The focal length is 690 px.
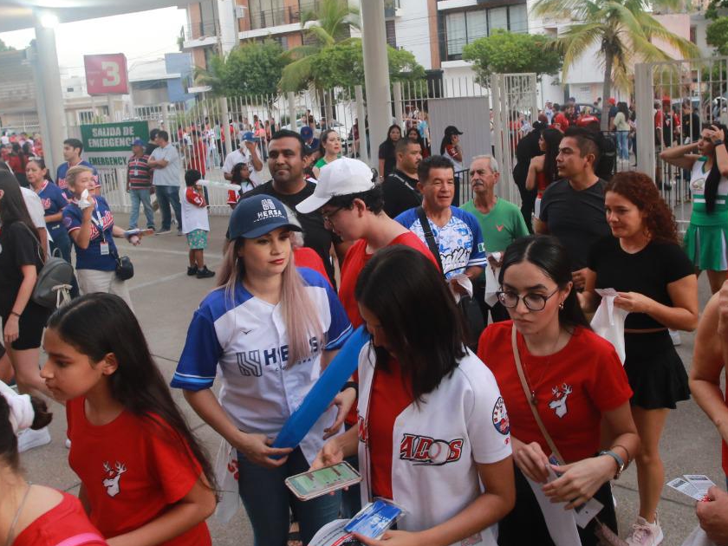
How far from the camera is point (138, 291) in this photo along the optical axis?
929cm

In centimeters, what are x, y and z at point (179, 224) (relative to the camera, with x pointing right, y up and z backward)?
(-377, 104, -1422)

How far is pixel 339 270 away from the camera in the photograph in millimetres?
4519

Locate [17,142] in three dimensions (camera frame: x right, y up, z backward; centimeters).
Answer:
(-799, 304, -1583)

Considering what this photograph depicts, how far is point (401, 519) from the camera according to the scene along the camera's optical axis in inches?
82.1

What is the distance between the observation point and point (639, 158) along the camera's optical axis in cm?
949

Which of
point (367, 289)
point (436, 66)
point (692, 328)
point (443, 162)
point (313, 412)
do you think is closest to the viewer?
point (367, 289)

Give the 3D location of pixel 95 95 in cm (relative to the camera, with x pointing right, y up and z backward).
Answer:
(-735, 488, -1866)

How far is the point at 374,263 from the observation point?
204 cm

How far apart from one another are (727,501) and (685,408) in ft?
11.1

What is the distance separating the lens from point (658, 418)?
3.43 meters

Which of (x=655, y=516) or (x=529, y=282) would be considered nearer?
(x=529, y=282)

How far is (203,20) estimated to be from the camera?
55.9 metres

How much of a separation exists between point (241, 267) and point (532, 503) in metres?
1.38

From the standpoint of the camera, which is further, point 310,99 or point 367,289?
point 310,99

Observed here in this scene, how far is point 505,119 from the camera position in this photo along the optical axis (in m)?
10.8

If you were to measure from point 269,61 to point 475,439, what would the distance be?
39.7 meters

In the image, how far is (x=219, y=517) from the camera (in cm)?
277

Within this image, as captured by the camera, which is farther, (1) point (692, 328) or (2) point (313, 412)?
(1) point (692, 328)

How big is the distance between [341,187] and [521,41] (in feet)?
118

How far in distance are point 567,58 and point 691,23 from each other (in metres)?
24.1

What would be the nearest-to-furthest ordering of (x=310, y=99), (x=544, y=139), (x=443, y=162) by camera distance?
(x=443, y=162)
(x=544, y=139)
(x=310, y=99)

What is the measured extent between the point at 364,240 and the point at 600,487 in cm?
155
